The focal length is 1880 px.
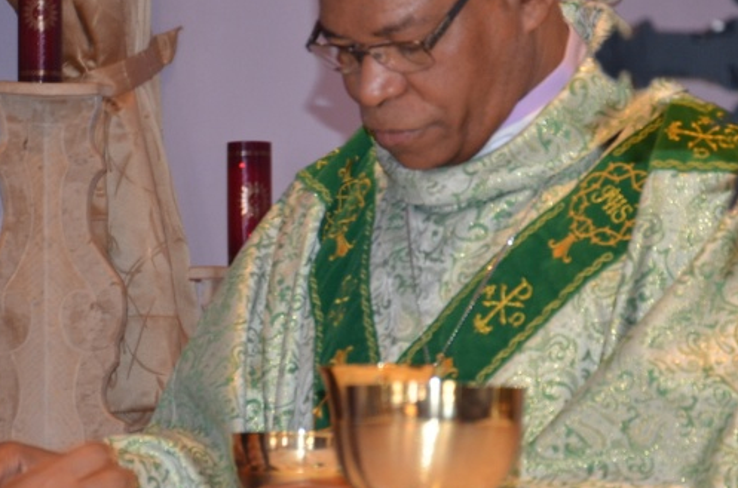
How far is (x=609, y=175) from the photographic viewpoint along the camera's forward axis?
3.43m

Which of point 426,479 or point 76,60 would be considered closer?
point 426,479

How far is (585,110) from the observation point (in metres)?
3.49

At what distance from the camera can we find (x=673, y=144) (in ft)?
11.0

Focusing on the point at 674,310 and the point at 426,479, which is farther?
the point at 674,310

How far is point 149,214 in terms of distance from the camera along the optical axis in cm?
536

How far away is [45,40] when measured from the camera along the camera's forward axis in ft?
15.7

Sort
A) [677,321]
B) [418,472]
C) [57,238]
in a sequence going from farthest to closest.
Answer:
[57,238] → [677,321] → [418,472]

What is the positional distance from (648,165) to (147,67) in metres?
2.39

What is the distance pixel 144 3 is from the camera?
551cm

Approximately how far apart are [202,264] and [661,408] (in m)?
2.99

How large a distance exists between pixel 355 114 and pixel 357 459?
4.07 metres

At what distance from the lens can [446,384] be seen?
6.02ft

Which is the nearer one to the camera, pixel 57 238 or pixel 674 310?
pixel 674 310

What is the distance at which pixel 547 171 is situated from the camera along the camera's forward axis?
349 cm

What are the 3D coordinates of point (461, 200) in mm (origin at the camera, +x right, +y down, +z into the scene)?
(170, -80, 3498)

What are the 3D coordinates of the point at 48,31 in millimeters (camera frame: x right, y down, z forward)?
(-823, -546, 4790)

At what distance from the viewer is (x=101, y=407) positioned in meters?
4.86

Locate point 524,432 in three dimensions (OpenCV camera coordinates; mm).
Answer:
(264, 320, 3202)

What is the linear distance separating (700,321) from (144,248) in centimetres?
262

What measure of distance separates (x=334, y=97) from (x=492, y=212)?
2.41 meters

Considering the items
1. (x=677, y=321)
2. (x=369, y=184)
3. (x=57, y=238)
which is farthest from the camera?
(x=57, y=238)

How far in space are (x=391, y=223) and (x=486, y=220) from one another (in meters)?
0.21
